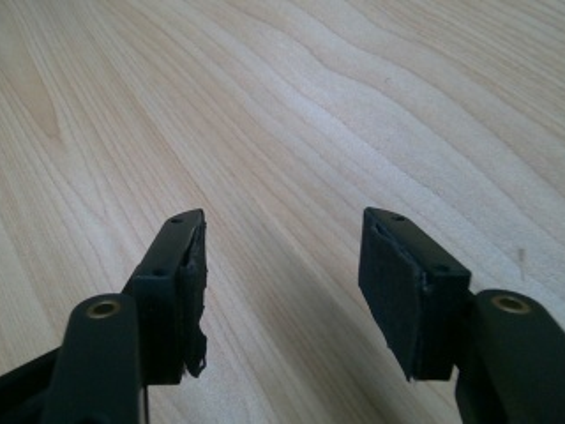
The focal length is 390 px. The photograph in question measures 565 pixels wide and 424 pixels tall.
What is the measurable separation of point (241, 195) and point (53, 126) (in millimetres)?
98

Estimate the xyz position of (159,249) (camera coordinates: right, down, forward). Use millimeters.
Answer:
(-26, 8, 79)

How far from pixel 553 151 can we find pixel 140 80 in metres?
0.16

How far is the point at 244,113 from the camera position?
6.06 inches

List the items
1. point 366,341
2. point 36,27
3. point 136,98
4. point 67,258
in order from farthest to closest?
1. point 36,27
2. point 136,98
3. point 67,258
4. point 366,341

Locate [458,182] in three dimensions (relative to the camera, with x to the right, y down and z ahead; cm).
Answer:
(5.8, -1.0, 13.3)

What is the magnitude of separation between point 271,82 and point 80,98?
0.09 m

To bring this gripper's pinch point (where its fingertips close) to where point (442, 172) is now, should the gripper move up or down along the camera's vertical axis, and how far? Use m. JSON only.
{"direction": "up", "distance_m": 0.020}

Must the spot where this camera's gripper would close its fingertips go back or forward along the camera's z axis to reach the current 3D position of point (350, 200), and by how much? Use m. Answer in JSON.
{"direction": "forward", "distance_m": 0.023}

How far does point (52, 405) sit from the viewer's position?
0.05 meters

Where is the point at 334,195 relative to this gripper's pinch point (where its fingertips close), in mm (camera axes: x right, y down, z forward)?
(18, -12, 24)

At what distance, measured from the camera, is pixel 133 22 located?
0.18m

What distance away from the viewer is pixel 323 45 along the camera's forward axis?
16.0 centimetres

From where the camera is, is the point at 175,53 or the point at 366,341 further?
the point at 175,53

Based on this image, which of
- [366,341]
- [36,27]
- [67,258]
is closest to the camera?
[366,341]

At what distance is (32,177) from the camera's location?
0.16 metres

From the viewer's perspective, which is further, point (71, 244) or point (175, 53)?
point (175, 53)

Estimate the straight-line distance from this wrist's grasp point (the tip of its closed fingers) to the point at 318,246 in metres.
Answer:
0.02

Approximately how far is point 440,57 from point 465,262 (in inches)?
3.09

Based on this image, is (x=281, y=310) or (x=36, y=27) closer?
(x=281, y=310)

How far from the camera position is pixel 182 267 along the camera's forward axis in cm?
7.4

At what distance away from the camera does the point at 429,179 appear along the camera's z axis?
0.441 feet

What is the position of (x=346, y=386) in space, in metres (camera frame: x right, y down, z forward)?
(0.019, 0.052, 0.116)

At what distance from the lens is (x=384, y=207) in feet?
0.44

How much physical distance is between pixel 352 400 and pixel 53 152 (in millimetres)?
154

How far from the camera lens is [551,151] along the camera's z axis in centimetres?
13.2

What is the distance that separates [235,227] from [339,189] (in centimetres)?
3.9
